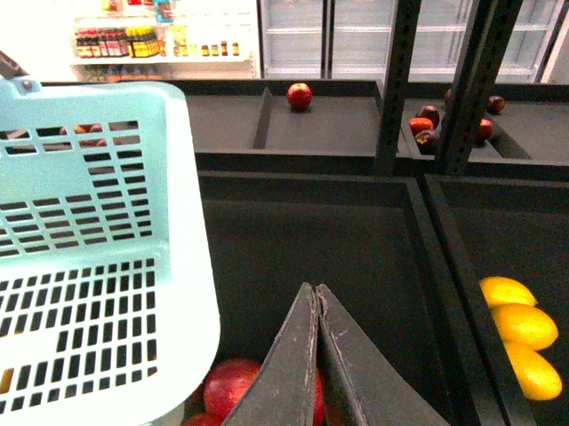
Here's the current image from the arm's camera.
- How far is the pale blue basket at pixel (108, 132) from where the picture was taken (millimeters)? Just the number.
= 319
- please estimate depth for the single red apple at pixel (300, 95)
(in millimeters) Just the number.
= 1357
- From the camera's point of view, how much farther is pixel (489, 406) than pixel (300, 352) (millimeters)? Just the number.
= 325
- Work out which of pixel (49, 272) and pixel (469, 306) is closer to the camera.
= pixel (49, 272)
